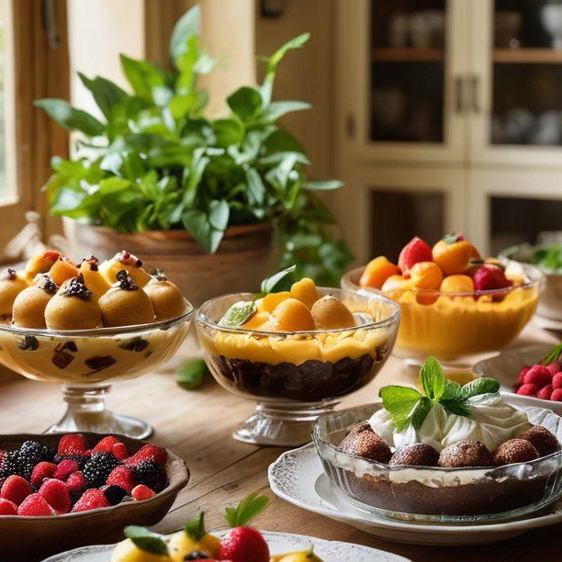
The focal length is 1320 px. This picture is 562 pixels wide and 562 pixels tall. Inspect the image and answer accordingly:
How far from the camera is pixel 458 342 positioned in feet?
5.91

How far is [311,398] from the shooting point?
1.55 metres

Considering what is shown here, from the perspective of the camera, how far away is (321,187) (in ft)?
6.78

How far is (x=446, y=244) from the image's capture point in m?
1.84

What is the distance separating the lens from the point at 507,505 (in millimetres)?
1216

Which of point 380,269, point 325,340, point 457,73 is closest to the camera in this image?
point 325,340

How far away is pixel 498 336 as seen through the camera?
1.81 m

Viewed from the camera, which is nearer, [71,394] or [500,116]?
[71,394]

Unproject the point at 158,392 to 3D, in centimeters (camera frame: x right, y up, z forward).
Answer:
(-17, -16, 186)

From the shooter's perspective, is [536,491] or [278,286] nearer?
[536,491]

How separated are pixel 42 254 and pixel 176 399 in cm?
32

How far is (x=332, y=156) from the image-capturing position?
12.1 feet

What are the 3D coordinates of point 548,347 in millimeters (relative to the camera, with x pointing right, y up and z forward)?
(368, -92, 1811)

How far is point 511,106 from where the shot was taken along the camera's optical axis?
3601mm

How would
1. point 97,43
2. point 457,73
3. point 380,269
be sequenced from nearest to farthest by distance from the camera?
point 380,269 < point 97,43 < point 457,73

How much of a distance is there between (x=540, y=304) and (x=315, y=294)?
2.25ft

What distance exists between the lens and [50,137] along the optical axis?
2593mm

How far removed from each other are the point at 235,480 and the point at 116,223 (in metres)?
0.63

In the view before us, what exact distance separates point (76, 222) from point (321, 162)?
1.69 metres

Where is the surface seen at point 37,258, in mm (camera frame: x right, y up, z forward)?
(-299, 28, 1616)

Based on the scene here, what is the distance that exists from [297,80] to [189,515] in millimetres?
2216

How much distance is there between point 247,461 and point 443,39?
7.57 feet

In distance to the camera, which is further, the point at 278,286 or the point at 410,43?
the point at 410,43
